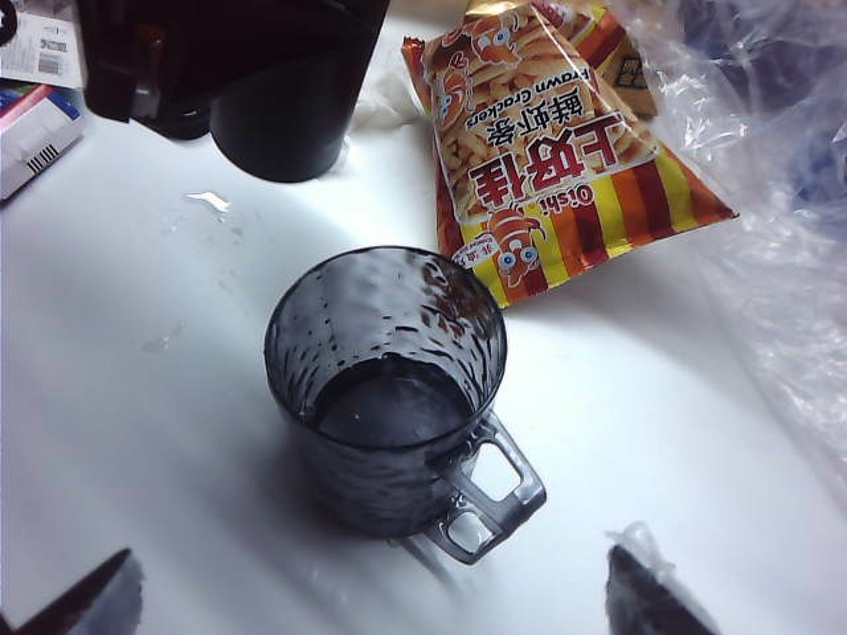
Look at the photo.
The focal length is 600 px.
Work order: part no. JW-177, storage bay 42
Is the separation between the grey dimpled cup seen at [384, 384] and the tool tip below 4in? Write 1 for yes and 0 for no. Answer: 0
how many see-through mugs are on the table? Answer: There is one see-through mug.
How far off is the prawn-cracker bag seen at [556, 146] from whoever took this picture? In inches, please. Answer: I'd say 11.8in.
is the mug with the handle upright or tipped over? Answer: It's standing upright with its open rim facing up.
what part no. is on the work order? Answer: The part no. is JW-177.
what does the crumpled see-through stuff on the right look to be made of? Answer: Clear plastic film
